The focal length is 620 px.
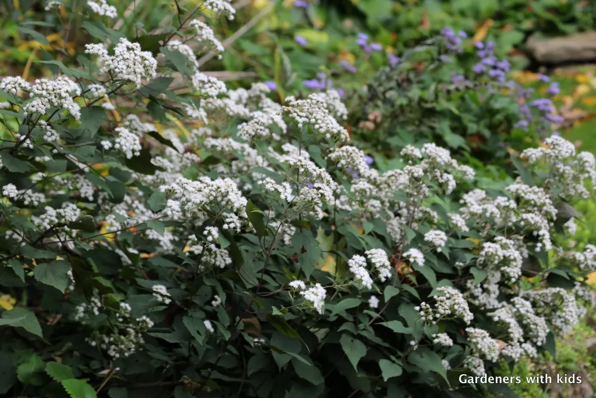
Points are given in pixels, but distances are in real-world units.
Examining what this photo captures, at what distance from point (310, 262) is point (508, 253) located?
2.53ft

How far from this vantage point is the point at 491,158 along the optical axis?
465 centimetres

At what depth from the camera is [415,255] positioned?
2.30m

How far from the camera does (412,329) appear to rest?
2.33m

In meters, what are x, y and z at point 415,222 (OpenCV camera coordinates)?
(0.52, 0.10, 2.72)

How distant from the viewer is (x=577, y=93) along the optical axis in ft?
20.3

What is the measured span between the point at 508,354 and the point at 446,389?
28cm

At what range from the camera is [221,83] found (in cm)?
251

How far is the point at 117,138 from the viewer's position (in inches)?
92.9

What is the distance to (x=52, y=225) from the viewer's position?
2.36 m

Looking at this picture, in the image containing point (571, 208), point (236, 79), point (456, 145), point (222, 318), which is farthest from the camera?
point (236, 79)

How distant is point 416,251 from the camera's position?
2.31 meters

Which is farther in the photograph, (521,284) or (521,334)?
(521,284)

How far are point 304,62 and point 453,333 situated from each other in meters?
3.59

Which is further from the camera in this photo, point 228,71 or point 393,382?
point 228,71

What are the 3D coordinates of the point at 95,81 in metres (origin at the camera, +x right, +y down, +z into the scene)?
(-0.76, -0.44, 2.29)

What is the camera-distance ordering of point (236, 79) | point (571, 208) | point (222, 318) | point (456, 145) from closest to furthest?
point (222, 318) < point (571, 208) < point (456, 145) < point (236, 79)

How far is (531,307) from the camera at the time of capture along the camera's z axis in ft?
8.58

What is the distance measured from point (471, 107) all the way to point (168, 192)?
310 centimetres

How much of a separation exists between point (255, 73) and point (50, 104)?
3.38 metres

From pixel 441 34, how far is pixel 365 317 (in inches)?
124

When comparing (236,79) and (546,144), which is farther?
(236,79)

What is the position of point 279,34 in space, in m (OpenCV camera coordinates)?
(-0.18, -1.62, 6.07)
